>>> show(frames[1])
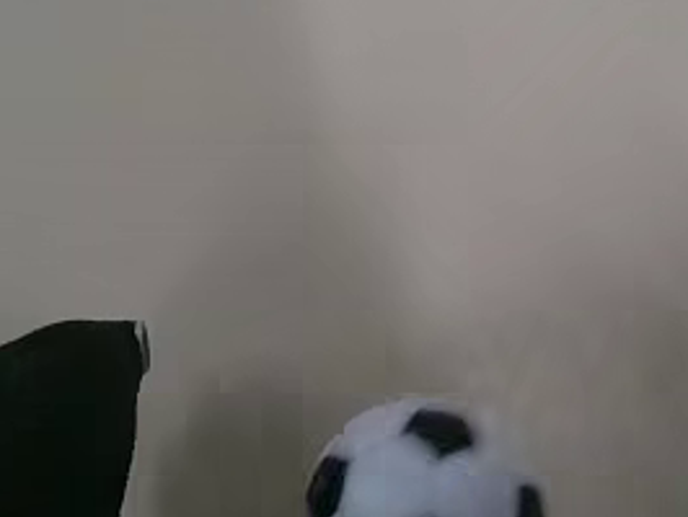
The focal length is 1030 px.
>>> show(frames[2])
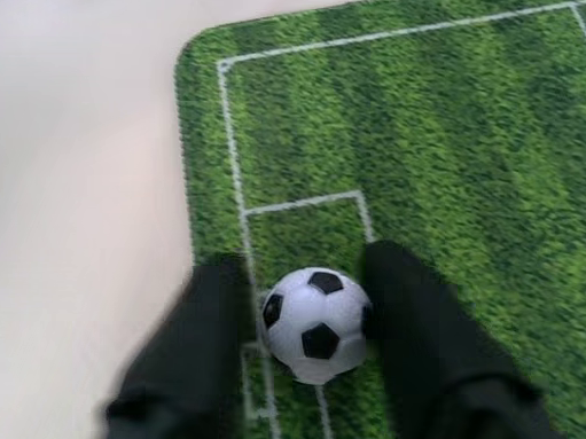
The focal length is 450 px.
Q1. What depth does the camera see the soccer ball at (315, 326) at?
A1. Roughly 80 millimeters.

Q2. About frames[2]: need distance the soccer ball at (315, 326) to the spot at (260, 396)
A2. Around 25 millimeters, point to point.

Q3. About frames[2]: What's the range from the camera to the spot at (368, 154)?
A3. Somewhere near 115 millimeters.

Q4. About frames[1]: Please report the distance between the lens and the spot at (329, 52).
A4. The depth is 139 millimeters.

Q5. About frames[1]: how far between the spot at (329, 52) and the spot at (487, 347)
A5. Around 47 millimeters.

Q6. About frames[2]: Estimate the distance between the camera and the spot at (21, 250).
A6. 109 millimeters from the camera.

